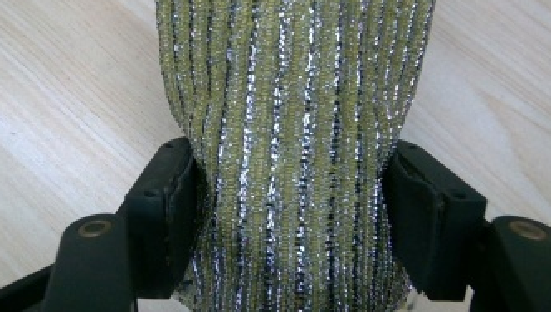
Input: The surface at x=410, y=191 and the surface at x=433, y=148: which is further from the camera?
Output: The surface at x=433, y=148.
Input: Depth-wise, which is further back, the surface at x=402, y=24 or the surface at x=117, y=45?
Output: The surface at x=117, y=45.
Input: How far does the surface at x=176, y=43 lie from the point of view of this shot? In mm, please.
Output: 82 millimeters.
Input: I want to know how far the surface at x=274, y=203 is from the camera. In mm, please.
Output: 78 millimeters.
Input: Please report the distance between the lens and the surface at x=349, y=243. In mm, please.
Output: 81 millimeters.
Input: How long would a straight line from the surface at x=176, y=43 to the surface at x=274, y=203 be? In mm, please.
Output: 43 millimeters.
